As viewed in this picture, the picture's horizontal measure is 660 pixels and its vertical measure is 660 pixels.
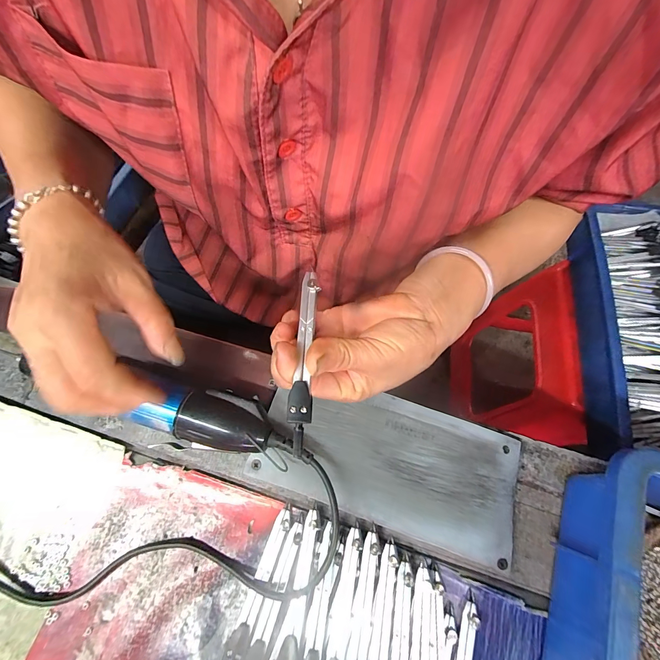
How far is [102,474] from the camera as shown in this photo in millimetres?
259

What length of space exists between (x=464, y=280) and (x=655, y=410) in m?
0.357

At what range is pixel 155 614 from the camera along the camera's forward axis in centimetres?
22.8

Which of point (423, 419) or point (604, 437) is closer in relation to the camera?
point (423, 419)

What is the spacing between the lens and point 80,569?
239mm

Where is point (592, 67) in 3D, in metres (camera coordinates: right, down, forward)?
(0.126, -0.126, 0.158)

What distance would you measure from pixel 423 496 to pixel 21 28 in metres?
0.379

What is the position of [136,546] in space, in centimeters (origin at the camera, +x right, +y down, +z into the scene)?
(-14.3, 16.0, 24.4)

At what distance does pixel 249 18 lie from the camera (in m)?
0.143

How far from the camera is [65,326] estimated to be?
16.9 centimetres

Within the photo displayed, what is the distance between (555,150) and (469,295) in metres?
0.104

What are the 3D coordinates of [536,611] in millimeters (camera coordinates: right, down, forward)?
(143, 194, 227)

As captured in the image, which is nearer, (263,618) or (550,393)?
(263,618)

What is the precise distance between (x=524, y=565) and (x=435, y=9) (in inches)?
13.38

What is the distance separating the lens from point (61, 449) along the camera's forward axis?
10.44 inches

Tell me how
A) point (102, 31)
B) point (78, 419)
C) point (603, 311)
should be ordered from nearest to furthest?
point (102, 31) < point (78, 419) < point (603, 311)

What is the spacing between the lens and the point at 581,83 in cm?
16.4

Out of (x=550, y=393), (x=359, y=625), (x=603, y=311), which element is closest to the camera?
(x=359, y=625)

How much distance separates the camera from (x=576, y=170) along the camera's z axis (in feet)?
0.681

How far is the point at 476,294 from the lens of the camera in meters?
0.260

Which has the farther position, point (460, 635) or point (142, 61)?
point (460, 635)

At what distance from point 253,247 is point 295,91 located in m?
0.144

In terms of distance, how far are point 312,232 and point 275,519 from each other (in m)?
0.232
